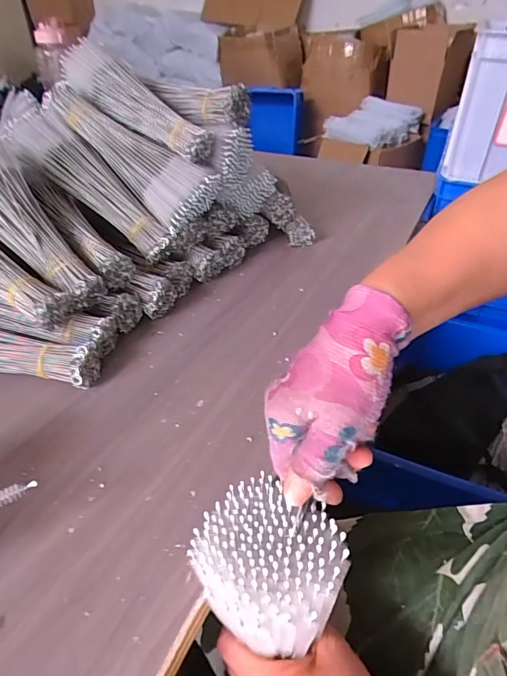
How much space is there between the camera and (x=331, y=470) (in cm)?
25.8

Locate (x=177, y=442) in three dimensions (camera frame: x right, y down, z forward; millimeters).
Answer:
(-68, 93, 391)

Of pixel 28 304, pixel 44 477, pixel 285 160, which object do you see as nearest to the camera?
pixel 44 477

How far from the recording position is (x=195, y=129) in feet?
1.774

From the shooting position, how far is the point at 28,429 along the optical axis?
399mm

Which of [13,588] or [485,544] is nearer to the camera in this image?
[13,588]

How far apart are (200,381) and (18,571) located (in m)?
0.218

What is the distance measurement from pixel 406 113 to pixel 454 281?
7.957ft

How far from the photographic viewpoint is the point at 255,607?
237mm

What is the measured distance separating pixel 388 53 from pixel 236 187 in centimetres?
219.1

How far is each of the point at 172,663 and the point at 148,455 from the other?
156 millimetres

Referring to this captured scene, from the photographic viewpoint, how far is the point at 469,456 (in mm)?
731

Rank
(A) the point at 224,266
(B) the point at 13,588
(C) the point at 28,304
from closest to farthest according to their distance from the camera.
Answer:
(B) the point at 13,588, (C) the point at 28,304, (A) the point at 224,266

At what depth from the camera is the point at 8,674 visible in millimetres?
251

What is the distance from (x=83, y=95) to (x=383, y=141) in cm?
206.4

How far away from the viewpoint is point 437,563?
1.214 ft

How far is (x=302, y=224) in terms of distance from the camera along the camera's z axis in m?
0.692

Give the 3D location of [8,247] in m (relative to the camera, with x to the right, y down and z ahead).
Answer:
(-0.270, -0.100, 0.482)

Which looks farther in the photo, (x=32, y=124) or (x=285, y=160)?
(x=285, y=160)

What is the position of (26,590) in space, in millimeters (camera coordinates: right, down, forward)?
(-149, 166, 287)

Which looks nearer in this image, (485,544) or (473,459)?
(485,544)

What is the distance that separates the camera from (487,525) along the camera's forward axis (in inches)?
15.55

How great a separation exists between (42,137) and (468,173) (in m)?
0.722
